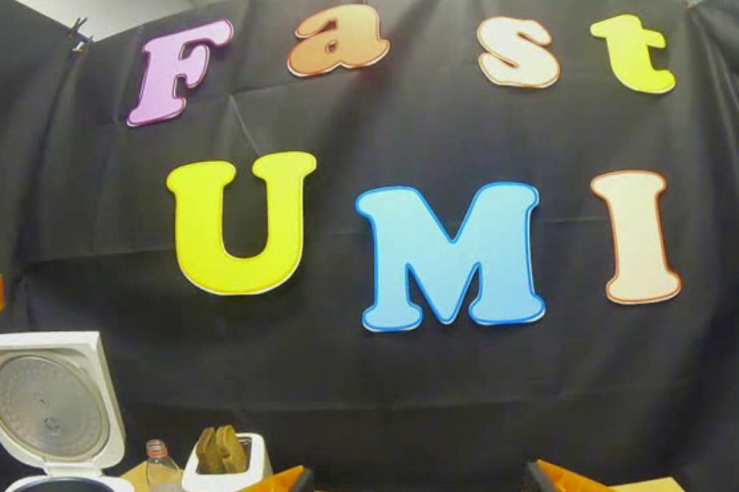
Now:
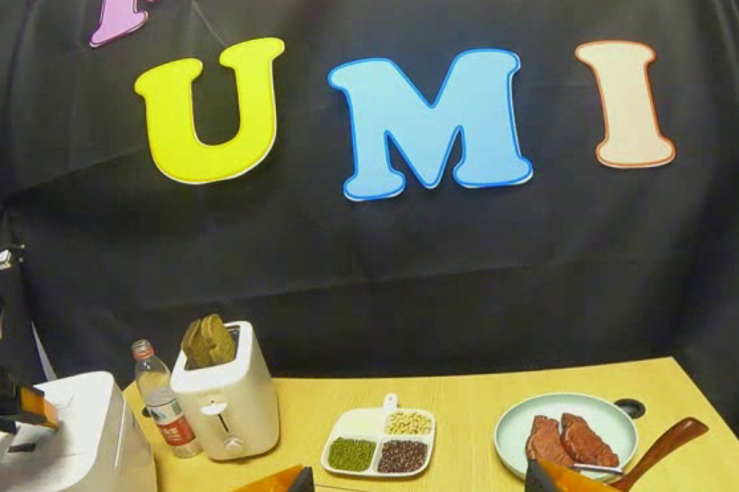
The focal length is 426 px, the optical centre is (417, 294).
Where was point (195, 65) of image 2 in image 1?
[228, 170]
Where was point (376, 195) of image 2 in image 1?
[393, 327]
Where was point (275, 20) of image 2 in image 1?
[309, 132]
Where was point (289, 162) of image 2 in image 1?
[312, 283]
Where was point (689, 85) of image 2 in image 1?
[697, 211]
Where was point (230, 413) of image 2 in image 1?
out of view
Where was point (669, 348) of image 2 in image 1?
[669, 468]
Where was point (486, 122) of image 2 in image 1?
[503, 260]
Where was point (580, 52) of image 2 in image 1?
[595, 184]
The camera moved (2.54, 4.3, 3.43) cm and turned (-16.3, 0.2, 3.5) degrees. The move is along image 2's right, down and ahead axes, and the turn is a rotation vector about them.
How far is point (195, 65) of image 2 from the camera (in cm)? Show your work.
Match in image 1: (228, 170)
Lens distortion: too large to triangulate
Depth ~ 63.0 cm
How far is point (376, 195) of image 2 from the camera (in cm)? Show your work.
Match in image 1: (393, 327)
Lens distortion: too large to triangulate
Depth ~ 73.0 cm
